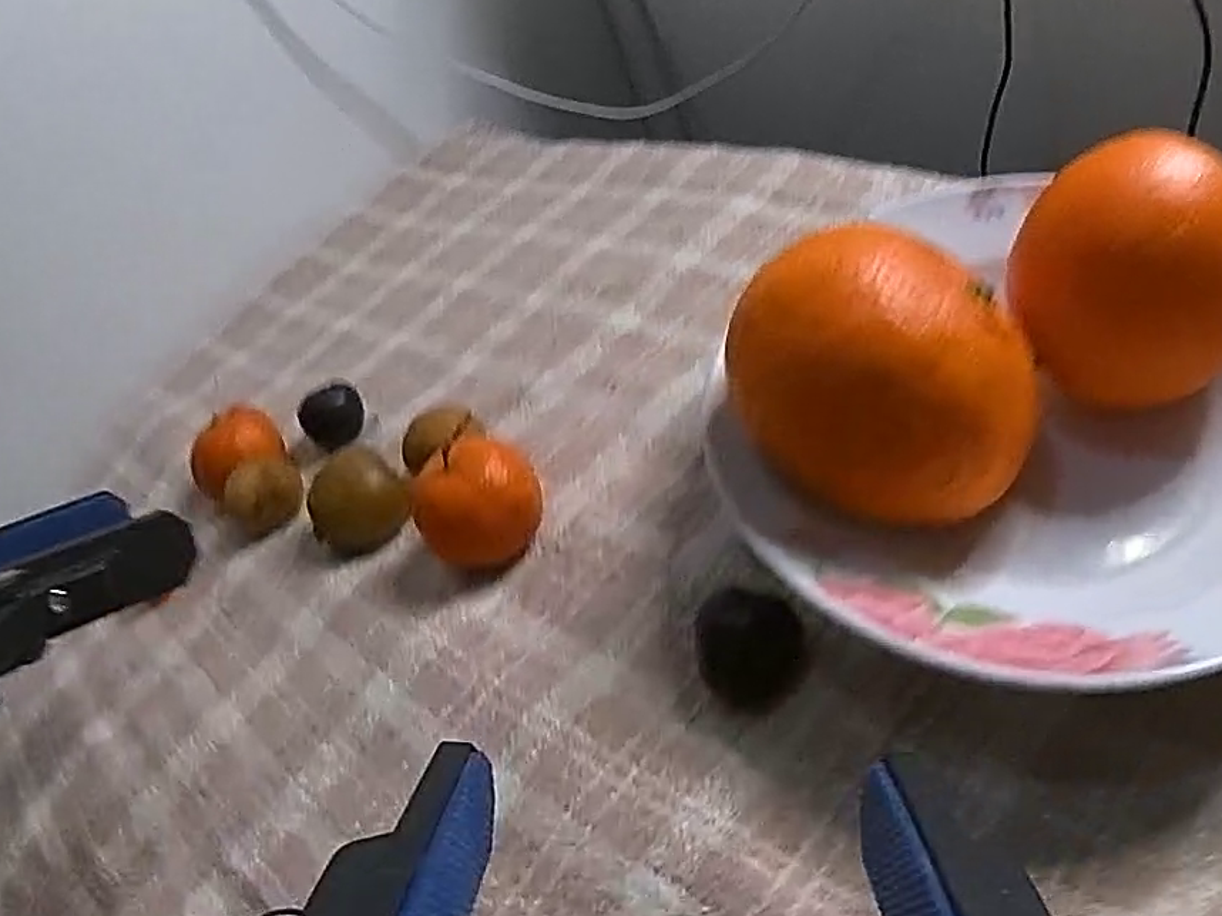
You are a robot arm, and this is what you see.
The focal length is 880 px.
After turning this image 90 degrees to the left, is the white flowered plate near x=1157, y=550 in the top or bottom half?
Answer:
top
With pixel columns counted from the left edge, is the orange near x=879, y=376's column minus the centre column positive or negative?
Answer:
positive
